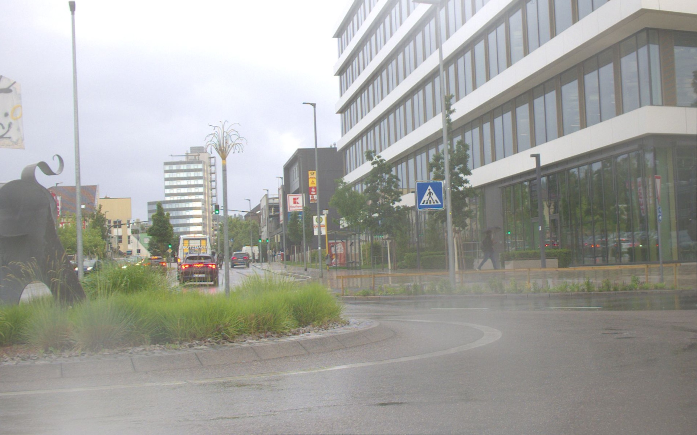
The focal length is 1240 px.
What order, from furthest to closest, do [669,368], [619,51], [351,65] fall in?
[619,51], [351,65], [669,368]

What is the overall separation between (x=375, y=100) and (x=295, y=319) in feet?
61.6

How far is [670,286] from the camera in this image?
3156 centimetres

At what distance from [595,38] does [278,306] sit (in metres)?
38.8

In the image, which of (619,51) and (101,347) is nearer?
(101,347)

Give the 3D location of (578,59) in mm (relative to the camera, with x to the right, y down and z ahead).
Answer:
(10501, -6881, 56161)

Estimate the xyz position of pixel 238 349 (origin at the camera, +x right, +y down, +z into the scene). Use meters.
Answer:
(-1.29, 1.62, 14.85)

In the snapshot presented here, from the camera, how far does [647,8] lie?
151 feet

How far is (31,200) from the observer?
60.9 feet

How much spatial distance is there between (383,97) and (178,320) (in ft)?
64.9

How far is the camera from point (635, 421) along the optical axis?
906 centimetres

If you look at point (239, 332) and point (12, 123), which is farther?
point (12, 123)

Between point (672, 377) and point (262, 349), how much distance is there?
16.1 feet

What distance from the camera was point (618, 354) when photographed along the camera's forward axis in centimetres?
1424

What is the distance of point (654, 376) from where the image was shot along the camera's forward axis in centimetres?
1181

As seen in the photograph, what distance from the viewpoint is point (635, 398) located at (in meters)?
10.4

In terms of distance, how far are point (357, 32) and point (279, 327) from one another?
1975 cm

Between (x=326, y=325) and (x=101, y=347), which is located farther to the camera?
(x=326, y=325)

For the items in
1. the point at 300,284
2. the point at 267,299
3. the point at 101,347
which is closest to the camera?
the point at 101,347

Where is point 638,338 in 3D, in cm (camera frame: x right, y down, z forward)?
(389, 165, 1657)

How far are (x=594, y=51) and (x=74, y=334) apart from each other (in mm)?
42700

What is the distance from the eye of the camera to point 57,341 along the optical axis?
1455 centimetres

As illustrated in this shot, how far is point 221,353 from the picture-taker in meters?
14.6
